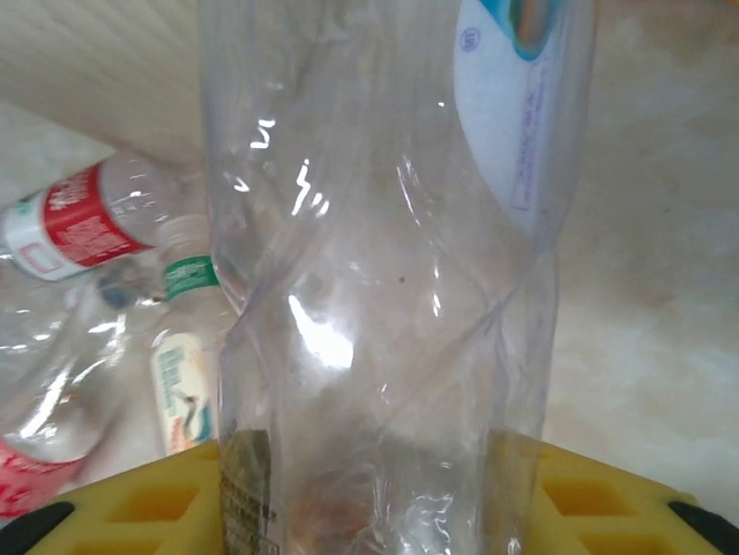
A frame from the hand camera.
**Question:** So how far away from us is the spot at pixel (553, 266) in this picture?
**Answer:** 22.9 centimeters

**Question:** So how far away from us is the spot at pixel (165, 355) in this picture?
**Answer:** 22.9 centimeters

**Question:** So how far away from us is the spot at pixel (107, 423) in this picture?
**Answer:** 31.1 centimeters

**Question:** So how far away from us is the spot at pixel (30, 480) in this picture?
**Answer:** 26.8 centimeters

